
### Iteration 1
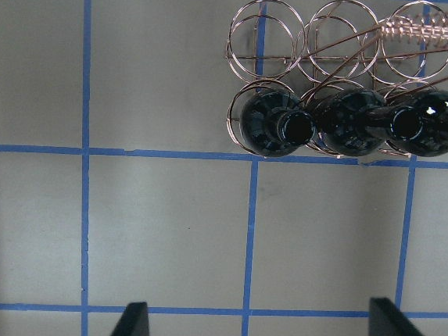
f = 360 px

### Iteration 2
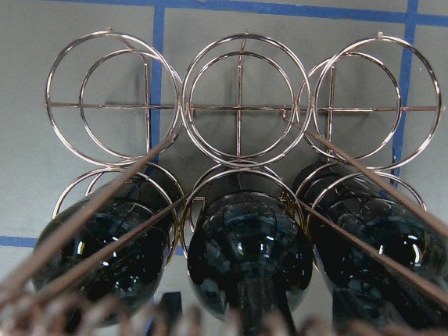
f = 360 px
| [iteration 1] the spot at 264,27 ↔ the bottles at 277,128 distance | 11.2 inches |
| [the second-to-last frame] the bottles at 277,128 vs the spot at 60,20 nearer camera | The bottles at 277,128 |
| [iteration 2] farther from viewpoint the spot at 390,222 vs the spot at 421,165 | The spot at 421,165 |
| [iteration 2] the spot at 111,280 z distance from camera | 7.0 inches |
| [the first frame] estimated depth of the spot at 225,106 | 20.4 inches |
